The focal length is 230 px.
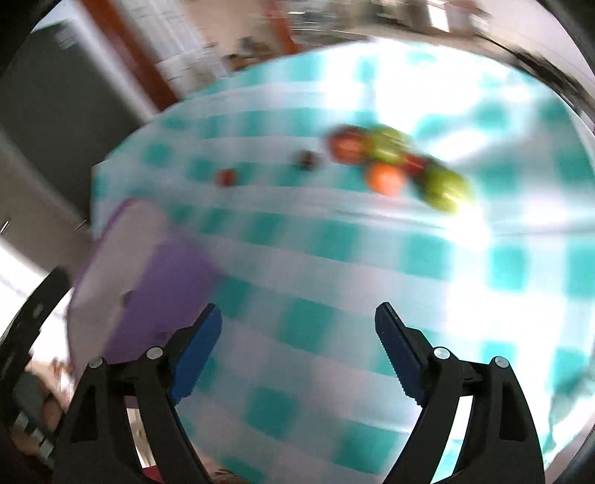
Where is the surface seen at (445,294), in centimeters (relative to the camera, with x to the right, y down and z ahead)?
(15.5, 4.9, 20.4)

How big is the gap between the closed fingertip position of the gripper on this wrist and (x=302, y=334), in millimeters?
119

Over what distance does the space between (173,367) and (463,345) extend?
0.791ft

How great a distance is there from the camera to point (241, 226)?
1.143ft

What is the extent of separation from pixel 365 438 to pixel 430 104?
44.4cm

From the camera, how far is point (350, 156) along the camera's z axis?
311 mm

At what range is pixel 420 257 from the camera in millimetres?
235

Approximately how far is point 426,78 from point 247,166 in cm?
36.6

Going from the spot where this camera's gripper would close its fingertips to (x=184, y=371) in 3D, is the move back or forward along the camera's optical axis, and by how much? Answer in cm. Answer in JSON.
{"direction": "back", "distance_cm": 6.5}

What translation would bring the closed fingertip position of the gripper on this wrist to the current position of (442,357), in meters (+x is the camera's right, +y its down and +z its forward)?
(0.052, 0.004, -0.063)

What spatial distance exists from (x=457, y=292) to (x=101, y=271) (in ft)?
1.946

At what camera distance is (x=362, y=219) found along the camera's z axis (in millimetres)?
286

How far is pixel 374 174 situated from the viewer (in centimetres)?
27.6

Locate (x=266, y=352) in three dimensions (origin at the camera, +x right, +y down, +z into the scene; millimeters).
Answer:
(-35, 115, 235)

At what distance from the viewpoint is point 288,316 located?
0.821 feet

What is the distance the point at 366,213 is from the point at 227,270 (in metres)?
0.205

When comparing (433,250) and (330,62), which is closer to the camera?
(433,250)

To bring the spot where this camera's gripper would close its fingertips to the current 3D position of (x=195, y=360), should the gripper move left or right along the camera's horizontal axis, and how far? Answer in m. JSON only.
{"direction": "left", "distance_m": 0.040}

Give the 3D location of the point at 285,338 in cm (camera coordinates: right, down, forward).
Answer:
(-1.4, 9.9, 23.8)

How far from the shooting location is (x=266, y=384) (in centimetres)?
21.5

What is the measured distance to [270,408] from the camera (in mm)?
200

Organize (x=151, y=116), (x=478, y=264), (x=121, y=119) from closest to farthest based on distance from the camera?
1. (x=478, y=264)
2. (x=121, y=119)
3. (x=151, y=116)

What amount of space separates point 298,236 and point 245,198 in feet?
0.451

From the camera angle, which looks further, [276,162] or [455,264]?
[276,162]

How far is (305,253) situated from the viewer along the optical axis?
0.939 feet

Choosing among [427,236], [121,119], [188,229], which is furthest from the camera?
[121,119]

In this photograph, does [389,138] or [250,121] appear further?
[250,121]
